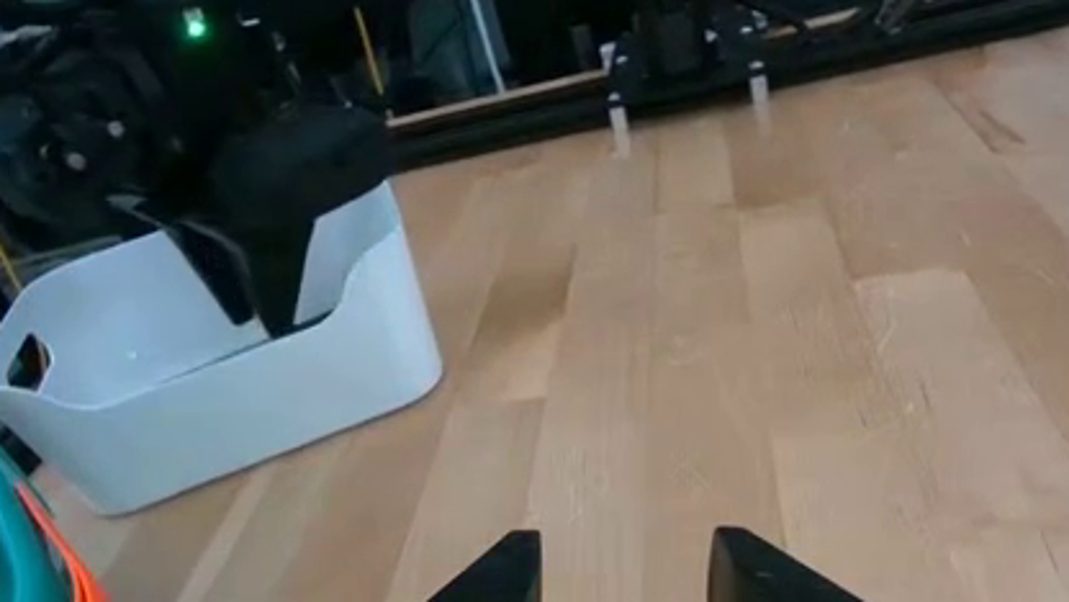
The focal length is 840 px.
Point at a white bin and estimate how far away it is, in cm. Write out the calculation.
Location: (173, 400)
Edges: (6, 423), (411, 267)
Size in pixels = √((411 - 6)² + (423 - 267)²) = 434 px
Real size ≈ 18.3 cm
Distance = focal length × real size / size in pixels = 840 × 18.3 / 434 = 35.4 cm
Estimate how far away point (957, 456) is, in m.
0.28
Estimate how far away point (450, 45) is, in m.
1.03
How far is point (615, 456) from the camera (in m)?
0.33
